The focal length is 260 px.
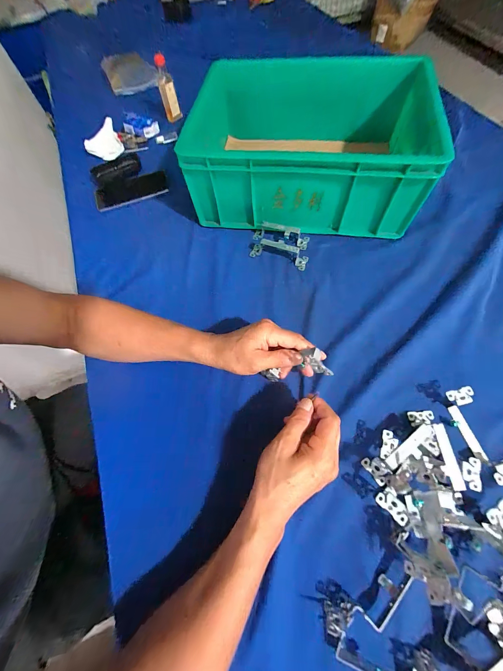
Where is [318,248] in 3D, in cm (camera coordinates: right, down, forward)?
(12.5, -16.2, 47.6)

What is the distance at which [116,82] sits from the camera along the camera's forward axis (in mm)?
702

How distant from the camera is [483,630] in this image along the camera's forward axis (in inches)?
9.97

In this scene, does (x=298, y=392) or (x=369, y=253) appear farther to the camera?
(x=369, y=253)

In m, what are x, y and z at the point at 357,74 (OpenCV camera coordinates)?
(0.197, -0.483, 0.473)

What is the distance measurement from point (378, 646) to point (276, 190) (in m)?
0.584

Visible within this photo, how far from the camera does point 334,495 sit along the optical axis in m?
0.313

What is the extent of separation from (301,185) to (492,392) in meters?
0.409

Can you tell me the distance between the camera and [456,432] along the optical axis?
0.329m

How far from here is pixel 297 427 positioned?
11.20 inches

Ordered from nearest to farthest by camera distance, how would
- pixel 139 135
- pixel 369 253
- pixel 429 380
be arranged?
1. pixel 429 380
2. pixel 369 253
3. pixel 139 135

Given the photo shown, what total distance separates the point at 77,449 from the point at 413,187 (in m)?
0.711

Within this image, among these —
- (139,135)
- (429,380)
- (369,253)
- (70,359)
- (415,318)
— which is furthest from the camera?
(70,359)

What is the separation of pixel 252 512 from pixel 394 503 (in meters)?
0.156

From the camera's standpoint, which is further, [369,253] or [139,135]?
[139,135]

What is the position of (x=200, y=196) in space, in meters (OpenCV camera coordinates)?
(-0.091, -0.247, 0.454)

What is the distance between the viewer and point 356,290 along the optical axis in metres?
0.439

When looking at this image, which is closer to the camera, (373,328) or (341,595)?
(341,595)

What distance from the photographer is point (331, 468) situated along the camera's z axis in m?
0.262

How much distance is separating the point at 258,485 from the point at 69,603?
11.86 inches

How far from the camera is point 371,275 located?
447 mm

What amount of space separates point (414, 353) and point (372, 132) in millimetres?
493

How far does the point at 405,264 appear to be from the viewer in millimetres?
449
